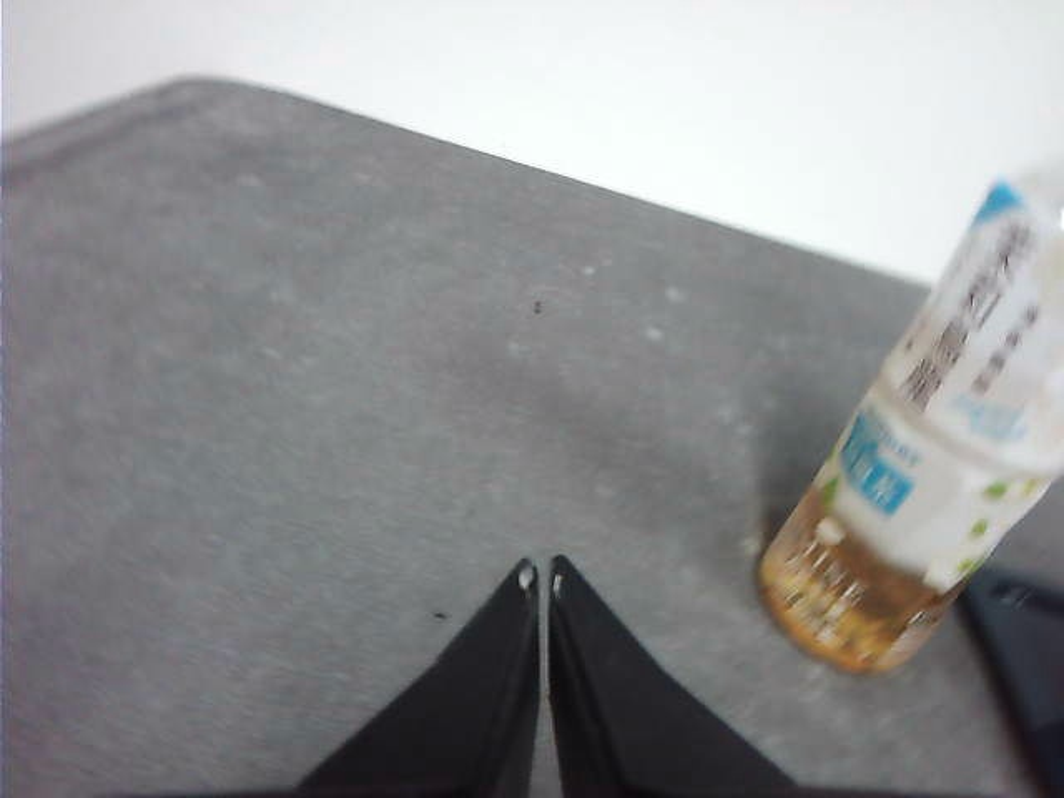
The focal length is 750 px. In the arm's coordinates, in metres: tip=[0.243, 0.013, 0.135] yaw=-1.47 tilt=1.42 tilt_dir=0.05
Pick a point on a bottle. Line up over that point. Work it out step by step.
Bottle: pixel (948, 449)
Spot straight below the gripper: below the image
Gap right in the image ≈ 0.132 m
Gap up in the image ≈ 0.105 m
Image right, in the arm's axes = (cos(yaw), sin(yaw)) = (cos(-1.47), sin(-1.47)) = (0.101, -0.995)
Image up, in the arm's axes = (-sin(yaw), cos(yaw)) = (0.995, 0.101)
Move = gap right * image right + gap up * image up = 0.132 * (0.101, -0.995) + 0.105 * (0.995, 0.101) = (0.118, -0.121) m
New position = tip + move = (0.243, 0.013) + (0.118, -0.121) = (0.361, -0.108) m
Distance to move = sqrt(0.118^2 + (-0.121)^2) = 0.169 m
Lined up before the move (within 0.02 m)? 0.169 >= 0.02, so no
